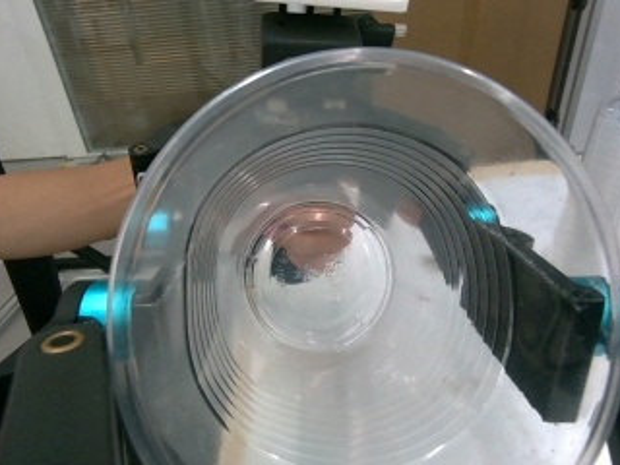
| depth to the surface at (307, 396) | 0.116 m. |
| the surface at (605, 105) range from camera | 0.206 m. |
| more distant of the surface at (142, 68) / the surface at (78, 198) | The surface at (142, 68). |
| the surface at (111, 179) camera range | 0.372 m. |
| Euclidean the surface at (88, 24)–the surface at (111, 179) | 2.621 m. |
| closer to camera (the surface at (88, 24) vs the surface at (30, 216)) | The surface at (30, 216). |
| est. distance the surface at (605, 105) to the surface at (30, 216) | 0.434 m. |
